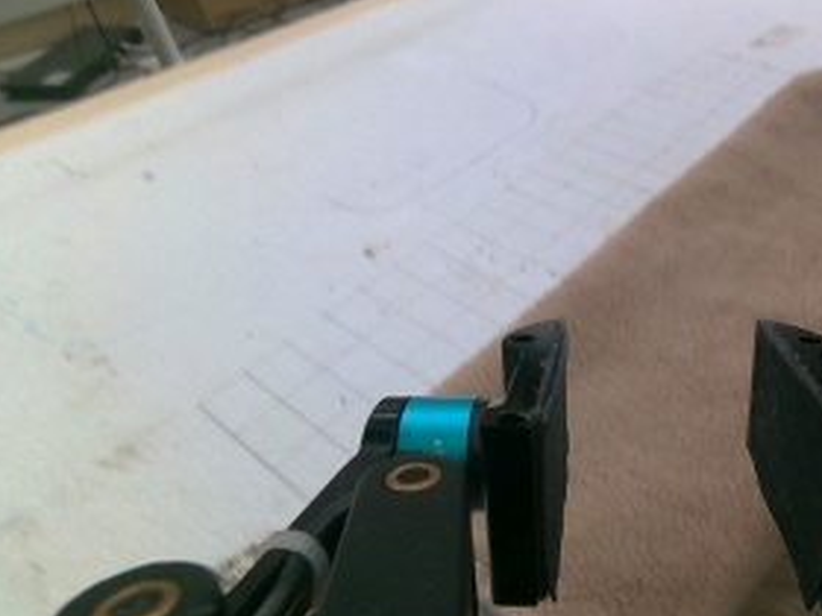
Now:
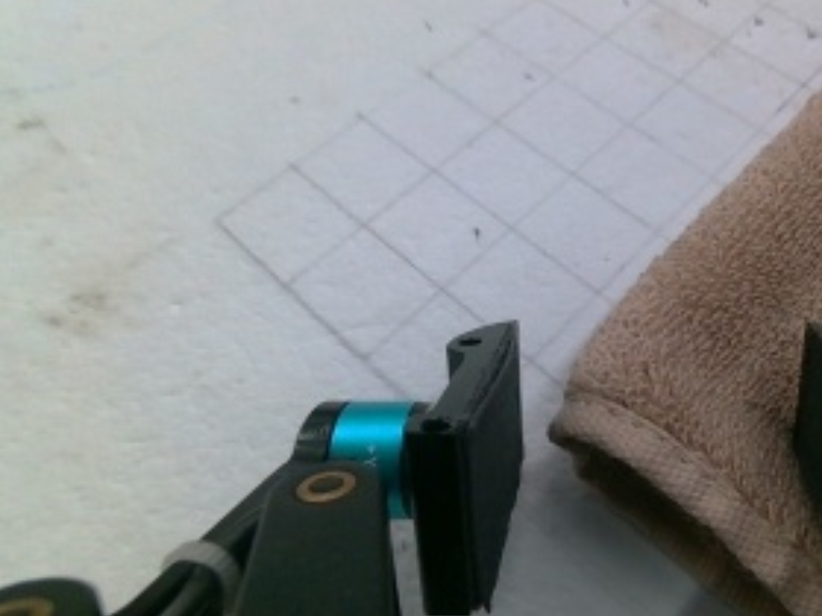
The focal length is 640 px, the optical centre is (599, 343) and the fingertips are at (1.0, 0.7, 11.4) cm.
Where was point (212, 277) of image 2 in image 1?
[194, 433]
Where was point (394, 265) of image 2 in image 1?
[295, 420]
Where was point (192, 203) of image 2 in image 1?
[185, 396]
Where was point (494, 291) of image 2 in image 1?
[349, 430]
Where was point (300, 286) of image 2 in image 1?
[242, 435]
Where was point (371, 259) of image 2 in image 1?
[282, 418]
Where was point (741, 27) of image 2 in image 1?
[511, 274]
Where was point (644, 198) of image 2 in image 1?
[437, 373]
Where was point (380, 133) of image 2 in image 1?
[295, 350]
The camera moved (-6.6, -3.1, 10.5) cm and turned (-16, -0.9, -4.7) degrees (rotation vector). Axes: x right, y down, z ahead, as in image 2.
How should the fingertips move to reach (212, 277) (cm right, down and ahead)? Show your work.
In image 1: (194, 433)
Lens distortion: small
Without the rotation = (194, 433) rotated by (16, 0.9, 4.7) degrees = (207, 220)
Parallax in y = 220 - 277 = -57 px
Pixels from centre = 220 - 343 = -123 px
Depth = (focal length · move down - pixels from centre · move ahead) / parallax = (640 · (-3.1) - (-123) · 10.5) / (-57) = (-1984 - (-1291.5)) / (-57) = -692.5 / (-57) = 12.1 cm
Right of the camera = (x - centre x) · depth / focal length = (212 - 599) · 12.1 / 640 = -7.3 cm
Down from the camera = (y - centre y) · depth / focal length = (277 - 343) · 12.1 / 640 = -1.2 cm
From the fingertips = (right, down, depth) - fingertips = (-7.3, -1.2, 12.1) - (1.0, 0.7, 11.4) = (-8.3, -1.9, 0.7) cm
Between the fingers? no
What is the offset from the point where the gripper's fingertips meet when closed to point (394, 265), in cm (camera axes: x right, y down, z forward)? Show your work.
In image 1: (295, 420)
Lens distortion: small
Without the rotation = (295, 420) rotated by (16, 0.9, 4.7) degrees = (306, 215)
Parallax in x = 306 - 394 = -88 px
Pixels from centre = 306 - 599 = -293 px
Depth = (focal length · move right - pixels from centre · move ahead) / parallax = (640 · (-6.6) - (-293) · 10.5) / (-88) = (-4224 - (-3076.5)) / (-88) = -1147.5 / (-88) = 13.0 cm
Right of the camera = (x - centre x) · depth / focal length = (394 - 599) · 13.0 / 640 = -4.2 cm
Down from the camera = (y - centre y) · depth / focal length = (265 - 343) · 13.0 / 640 = -1.6 cm
From the fingertips = (right, down, depth) - fingertips = (-4.2, -1.6, 13.0) - (1.0, 0.7, 11.4) = (-5.2, -2.3, 1.6) cm
Between the fingers? no
